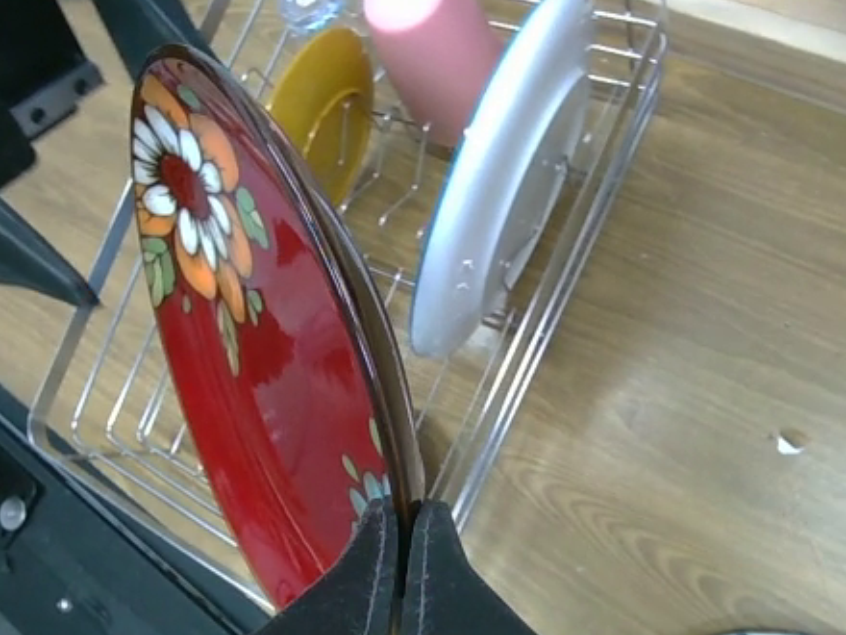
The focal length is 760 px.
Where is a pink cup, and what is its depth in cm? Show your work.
Location: (435, 43)
Opposite edges: (387, 74), (483, 14)
Apparent span = sqrt((483 - 387)^2 + (74 - 14)^2) = 113 px
Actual span: about 6.7 cm
Depth = focal length * actual span / apparent span = 760 * 6.7 / 113 = 45.1 cm
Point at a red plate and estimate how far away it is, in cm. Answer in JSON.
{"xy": [295, 405], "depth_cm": 19.8}
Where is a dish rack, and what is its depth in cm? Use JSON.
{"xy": [102, 418], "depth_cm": 64.6}
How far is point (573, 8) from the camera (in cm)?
33.4
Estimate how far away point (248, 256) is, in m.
0.194
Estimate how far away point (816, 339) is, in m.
0.443
